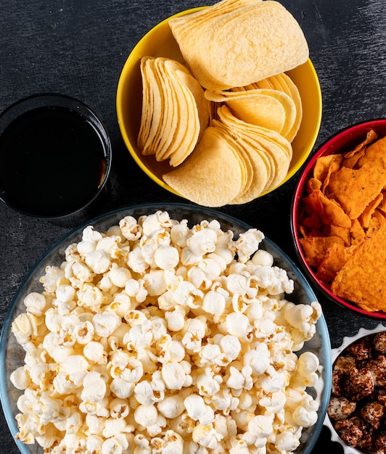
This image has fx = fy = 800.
I want the one farther from the camera, pixel (347, 331) or pixel (240, 356). pixel (347, 331)
Quick one: depth of pixel (369, 264)? Roughly is fine. 22 in
Quick one: depth of the yellow ceramic bowl at (171, 50)? Roughly is fine. 22 in
